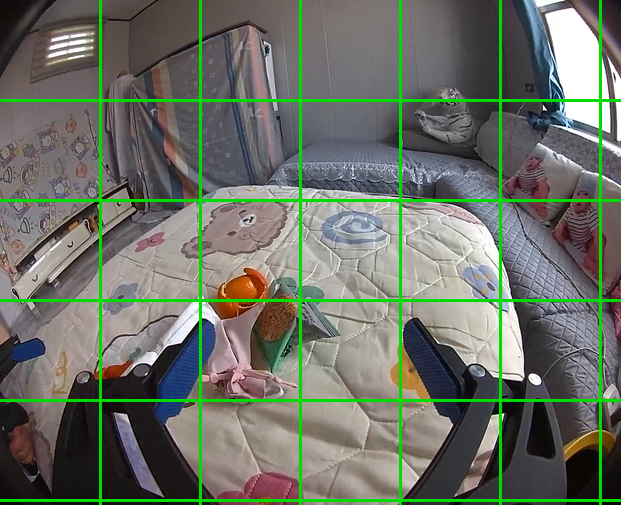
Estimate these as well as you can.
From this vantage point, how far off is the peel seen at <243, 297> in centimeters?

26.6 cm, roughly.

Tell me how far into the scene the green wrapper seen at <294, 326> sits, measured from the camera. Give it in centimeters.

It's about 19.6 cm away.

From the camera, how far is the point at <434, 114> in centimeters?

153.6 cm from the camera.

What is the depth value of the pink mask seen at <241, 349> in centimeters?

19.8 cm or so.

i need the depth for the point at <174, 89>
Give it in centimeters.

Roughly 154.8 cm from the viewpoint.

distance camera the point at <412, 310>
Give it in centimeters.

Its depth is about 23.3 cm.

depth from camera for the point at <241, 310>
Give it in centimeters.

It's about 25.7 cm away.

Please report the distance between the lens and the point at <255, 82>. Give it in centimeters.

Close to 149.1 cm.

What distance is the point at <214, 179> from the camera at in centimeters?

It's about 200.2 cm away.

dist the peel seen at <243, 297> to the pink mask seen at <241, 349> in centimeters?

Looks like 7.8 cm.

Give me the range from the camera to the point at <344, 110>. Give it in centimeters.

The camera is 192.9 cm from the point at <344, 110>.

